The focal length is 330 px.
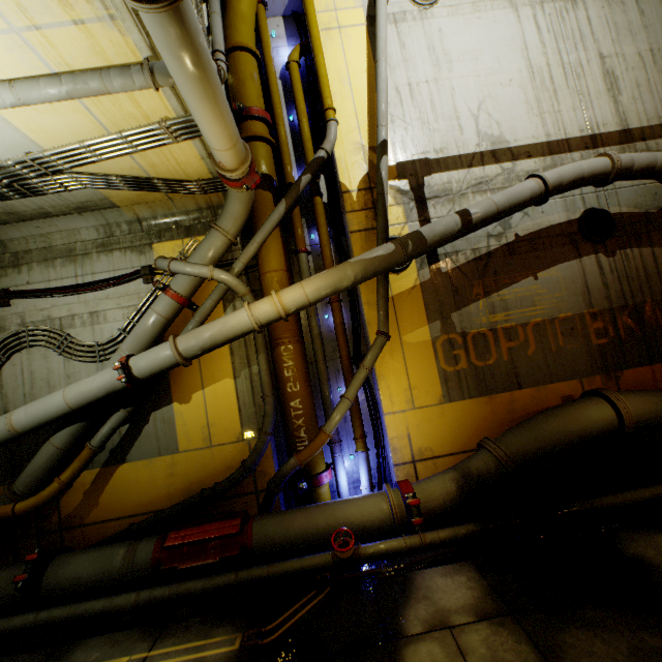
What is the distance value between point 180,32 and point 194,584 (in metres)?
7.01

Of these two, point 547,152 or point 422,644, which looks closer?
point 422,644

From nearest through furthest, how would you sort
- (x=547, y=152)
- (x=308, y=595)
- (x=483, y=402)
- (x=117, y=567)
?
(x=308, y=595) → (x=117, y=567) → (x=483, y=402) → (x=547, y=152)

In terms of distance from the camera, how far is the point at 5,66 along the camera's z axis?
374 centimetres

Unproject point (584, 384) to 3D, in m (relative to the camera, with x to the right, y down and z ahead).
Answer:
(5.50, 1.15, 7.17)

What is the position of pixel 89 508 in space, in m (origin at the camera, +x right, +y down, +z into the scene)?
(-4.86, 3.57, 6.66)

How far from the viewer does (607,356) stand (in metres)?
7.25

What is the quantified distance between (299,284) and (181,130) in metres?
2.93

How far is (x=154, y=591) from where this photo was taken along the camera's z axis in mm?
5039

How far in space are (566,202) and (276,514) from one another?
902cm

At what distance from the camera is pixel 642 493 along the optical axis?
17.5ft

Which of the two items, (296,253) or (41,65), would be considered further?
(296,253)

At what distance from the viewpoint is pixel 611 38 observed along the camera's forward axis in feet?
26.3

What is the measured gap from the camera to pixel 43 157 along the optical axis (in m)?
4.97

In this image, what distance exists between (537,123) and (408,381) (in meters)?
6.76

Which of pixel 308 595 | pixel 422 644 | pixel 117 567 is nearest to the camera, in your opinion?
pixel 422 644

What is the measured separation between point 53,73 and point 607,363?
34.7ft

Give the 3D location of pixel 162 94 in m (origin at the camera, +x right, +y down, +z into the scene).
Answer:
(-2.26, -3.17, 4.44)

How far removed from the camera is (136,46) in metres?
3.77

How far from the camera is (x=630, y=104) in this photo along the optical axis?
25.8 ft

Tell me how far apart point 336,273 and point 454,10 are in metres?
7.53

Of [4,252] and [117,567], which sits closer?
[117,567]

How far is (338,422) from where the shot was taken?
638 centimetres
